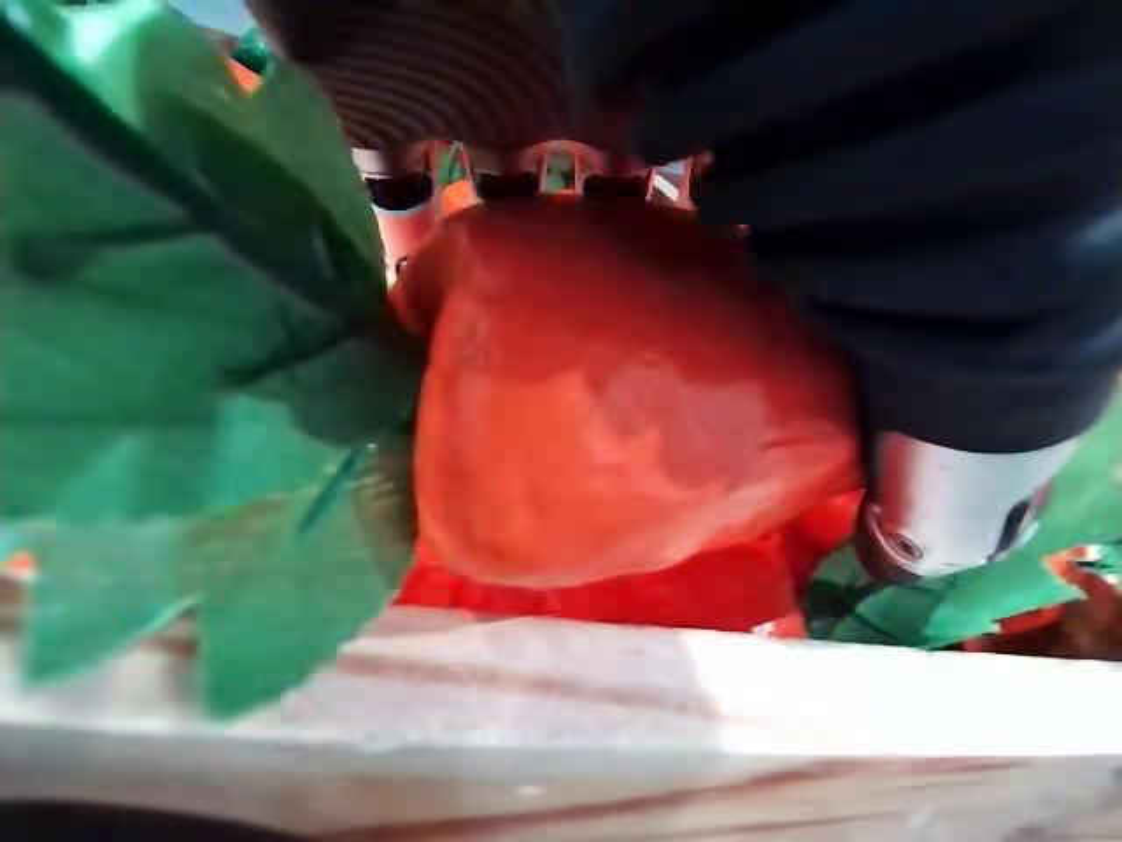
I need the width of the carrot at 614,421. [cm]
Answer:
6.1
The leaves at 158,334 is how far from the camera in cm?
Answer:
4.9
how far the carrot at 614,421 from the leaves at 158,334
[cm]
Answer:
5.2
